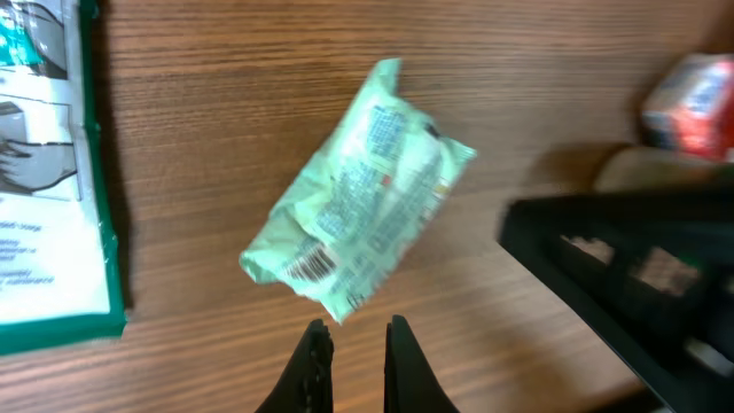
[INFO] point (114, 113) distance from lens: 161 mm
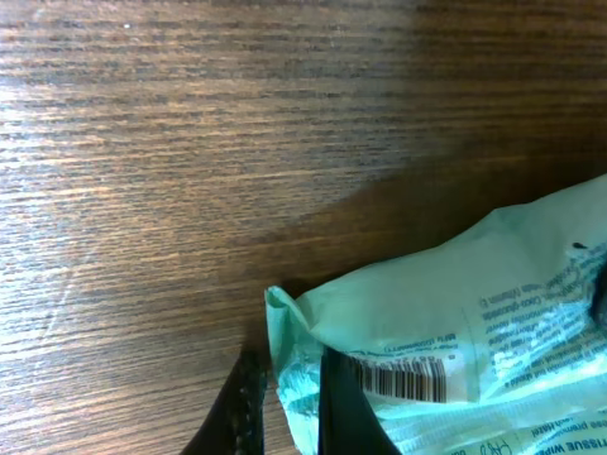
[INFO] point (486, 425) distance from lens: 89 mm
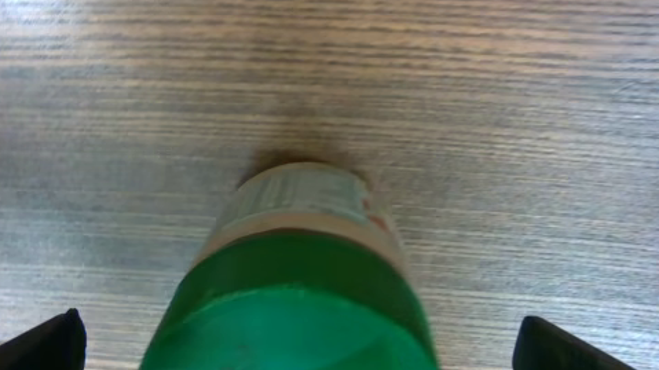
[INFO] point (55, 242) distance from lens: 172 mm
